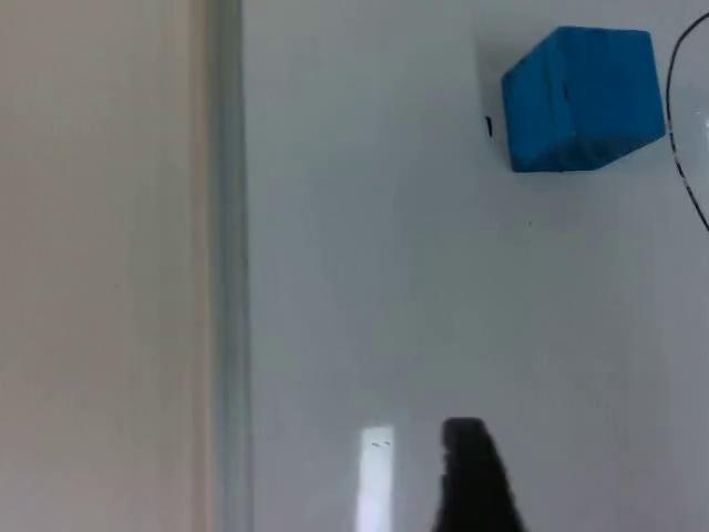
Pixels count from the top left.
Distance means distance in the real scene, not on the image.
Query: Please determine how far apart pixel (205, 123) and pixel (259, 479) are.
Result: 6.1 inches
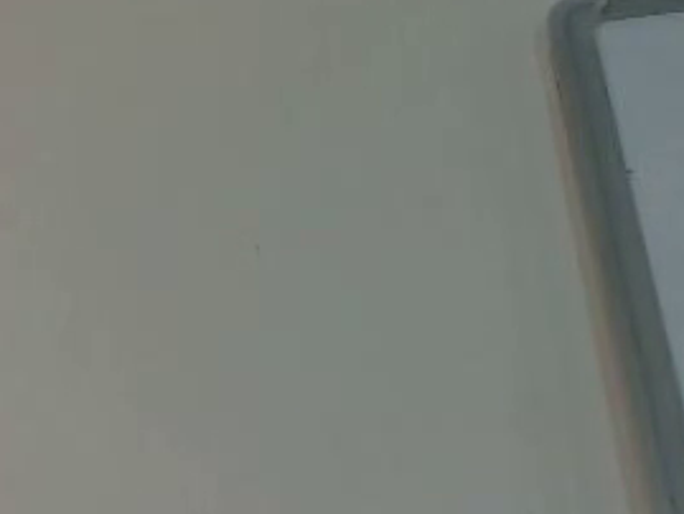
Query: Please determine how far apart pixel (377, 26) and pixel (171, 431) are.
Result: 7.9 inches
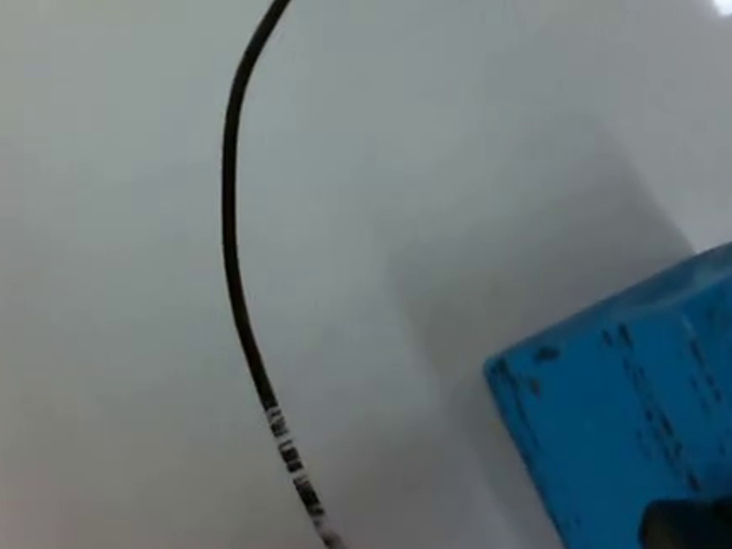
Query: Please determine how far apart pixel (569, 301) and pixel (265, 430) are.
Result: 2.3 inches
